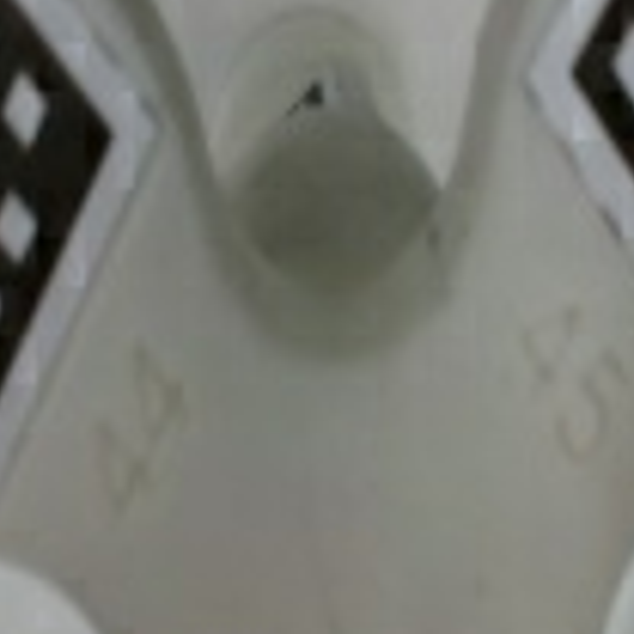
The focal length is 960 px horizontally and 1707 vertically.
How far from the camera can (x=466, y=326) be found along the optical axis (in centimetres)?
8.0

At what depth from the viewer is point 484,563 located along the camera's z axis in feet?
0.275

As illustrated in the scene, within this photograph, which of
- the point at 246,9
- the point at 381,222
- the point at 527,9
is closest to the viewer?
the point at 527,9

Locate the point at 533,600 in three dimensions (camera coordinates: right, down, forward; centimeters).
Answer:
(1.9, 1.4, 8.5)

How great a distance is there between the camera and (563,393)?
81 mm

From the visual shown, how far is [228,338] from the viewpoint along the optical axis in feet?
0.263

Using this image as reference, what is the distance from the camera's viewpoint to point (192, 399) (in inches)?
3.19

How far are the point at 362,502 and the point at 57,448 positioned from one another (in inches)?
1.03

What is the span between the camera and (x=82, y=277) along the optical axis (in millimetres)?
79

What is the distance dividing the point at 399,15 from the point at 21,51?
0.380 feet

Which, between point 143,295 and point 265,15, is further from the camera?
point 265,15

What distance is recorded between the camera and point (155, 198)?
0.078 metres

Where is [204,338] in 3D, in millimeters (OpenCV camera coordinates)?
(-9, 1, 80)

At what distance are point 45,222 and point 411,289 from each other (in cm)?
3.1

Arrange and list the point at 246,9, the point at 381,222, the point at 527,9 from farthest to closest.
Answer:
the point at 246,9 → the point at 381,222 → the point at 527,9

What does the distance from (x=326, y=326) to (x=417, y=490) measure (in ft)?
0.037

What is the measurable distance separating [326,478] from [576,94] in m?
0.027

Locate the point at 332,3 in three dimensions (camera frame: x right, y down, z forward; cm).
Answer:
(0.3, -3.3, 18.2)

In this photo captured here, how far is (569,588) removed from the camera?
8.4cm

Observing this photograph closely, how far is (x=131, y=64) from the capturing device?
0.076m

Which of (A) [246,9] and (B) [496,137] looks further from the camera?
(A) [246,9]

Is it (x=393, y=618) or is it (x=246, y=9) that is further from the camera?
(x=246, y=9)
